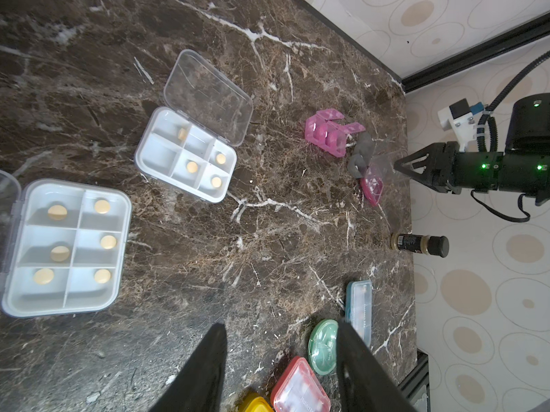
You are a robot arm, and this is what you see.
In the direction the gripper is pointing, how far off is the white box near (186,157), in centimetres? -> Estimated 17.7 centimetres.
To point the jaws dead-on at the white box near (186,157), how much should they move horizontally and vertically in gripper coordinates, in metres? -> The gripper should go 0.099 metres left and 0.021 metres up.
